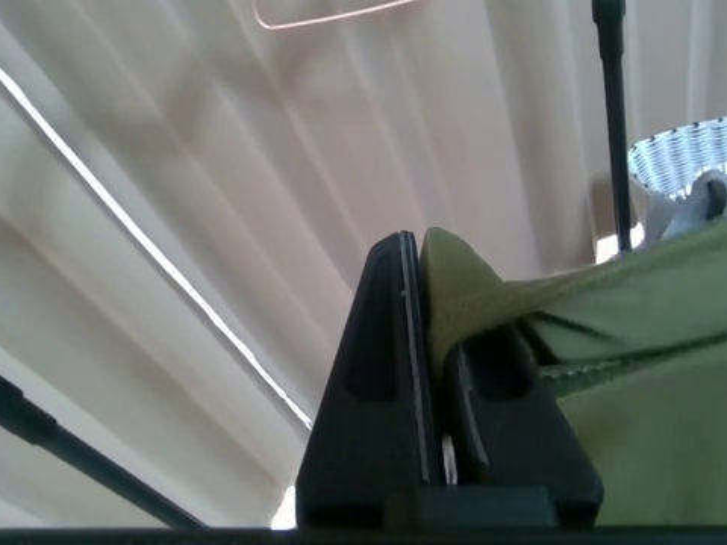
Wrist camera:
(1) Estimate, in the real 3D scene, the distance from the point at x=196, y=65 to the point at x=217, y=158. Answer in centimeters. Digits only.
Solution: 12.2
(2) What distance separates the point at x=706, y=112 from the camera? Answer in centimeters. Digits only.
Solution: 111.9
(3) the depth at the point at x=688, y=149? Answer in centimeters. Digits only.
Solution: 83.6
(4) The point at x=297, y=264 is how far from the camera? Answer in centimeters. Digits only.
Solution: 83.1
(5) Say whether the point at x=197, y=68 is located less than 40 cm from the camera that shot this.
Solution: no
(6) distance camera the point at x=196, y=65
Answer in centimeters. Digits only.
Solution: 62.4
